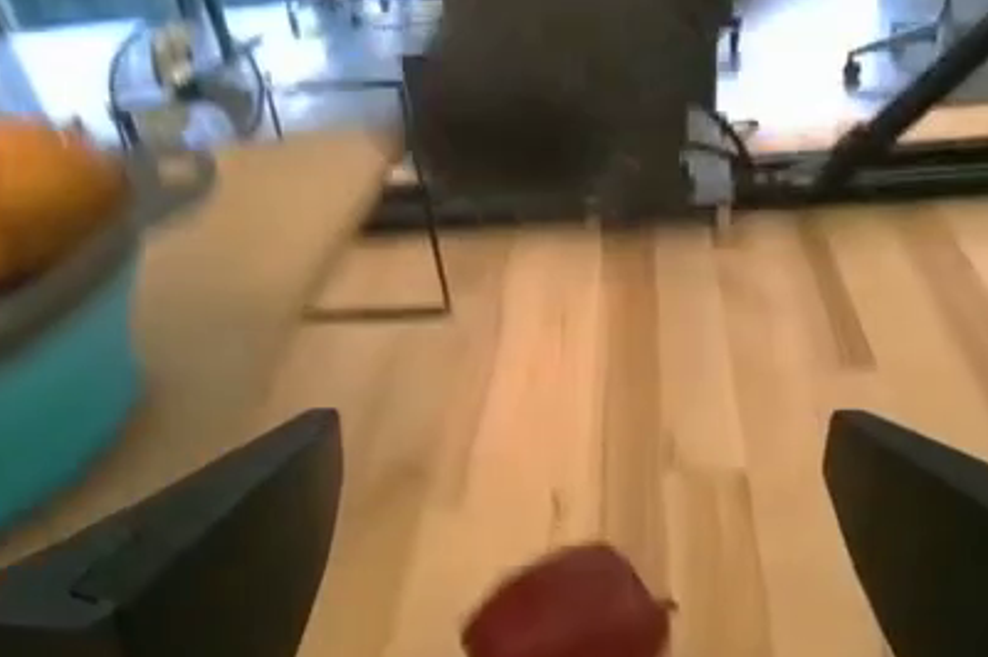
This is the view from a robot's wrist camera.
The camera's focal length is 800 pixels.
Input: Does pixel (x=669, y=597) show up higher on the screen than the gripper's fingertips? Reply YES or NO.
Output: NO
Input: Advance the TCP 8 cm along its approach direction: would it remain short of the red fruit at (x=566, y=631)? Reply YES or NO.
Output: YES
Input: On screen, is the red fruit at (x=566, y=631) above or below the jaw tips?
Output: below
